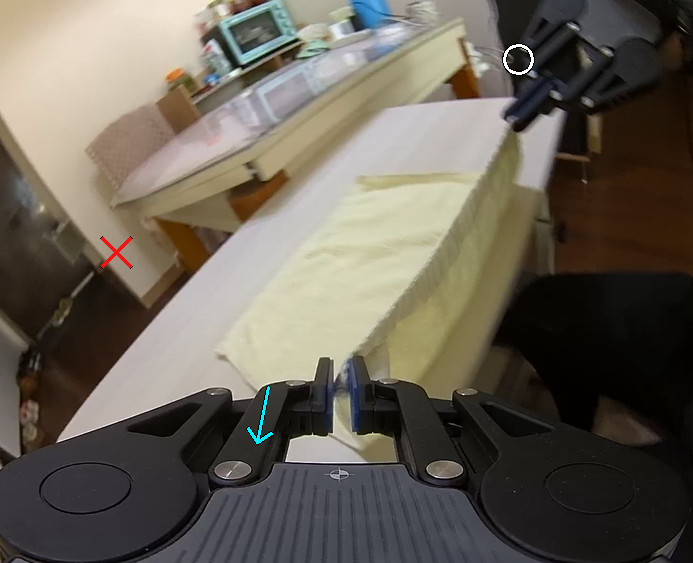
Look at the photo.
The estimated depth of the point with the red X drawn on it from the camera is 162 cm.
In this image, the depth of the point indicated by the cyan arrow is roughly 7 cm.
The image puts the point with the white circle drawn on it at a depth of 96 cm.
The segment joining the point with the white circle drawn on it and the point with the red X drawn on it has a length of 202 cm.
